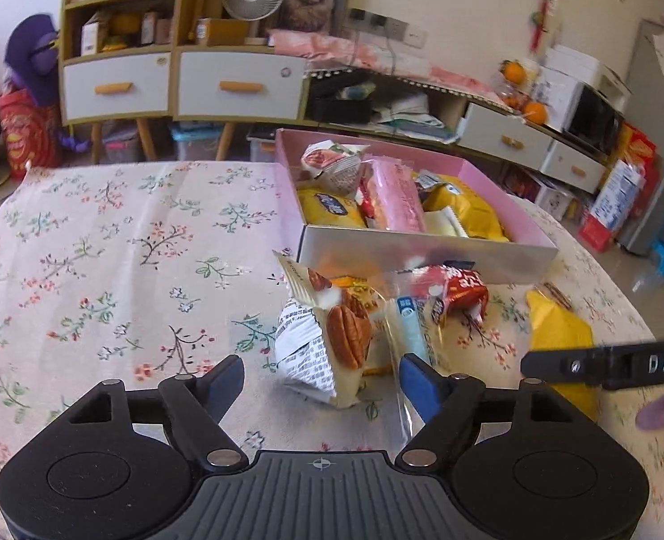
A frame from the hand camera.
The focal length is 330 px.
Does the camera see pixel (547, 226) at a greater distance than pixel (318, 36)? No.
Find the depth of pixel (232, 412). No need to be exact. 15 centimetres.
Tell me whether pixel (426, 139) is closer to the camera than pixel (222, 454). No.
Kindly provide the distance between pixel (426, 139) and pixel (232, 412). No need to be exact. 106 centimetres.
